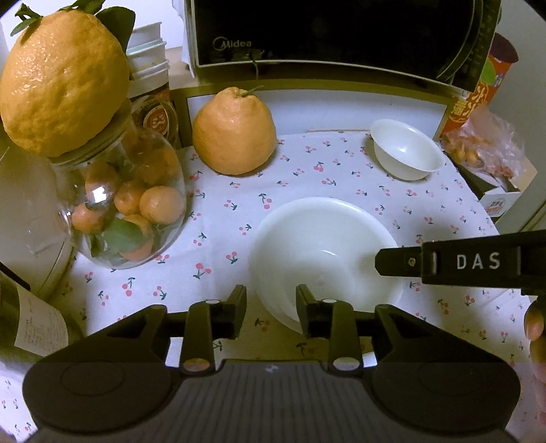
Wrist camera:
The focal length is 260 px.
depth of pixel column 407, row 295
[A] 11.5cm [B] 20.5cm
B
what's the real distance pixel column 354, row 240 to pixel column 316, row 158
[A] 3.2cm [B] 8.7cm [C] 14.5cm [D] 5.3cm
C
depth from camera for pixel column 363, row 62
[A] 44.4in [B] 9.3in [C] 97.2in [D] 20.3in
B
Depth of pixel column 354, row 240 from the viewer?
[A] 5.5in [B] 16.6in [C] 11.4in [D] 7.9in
D
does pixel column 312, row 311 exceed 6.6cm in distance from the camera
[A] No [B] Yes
B
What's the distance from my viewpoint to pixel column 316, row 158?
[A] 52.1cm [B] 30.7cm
B
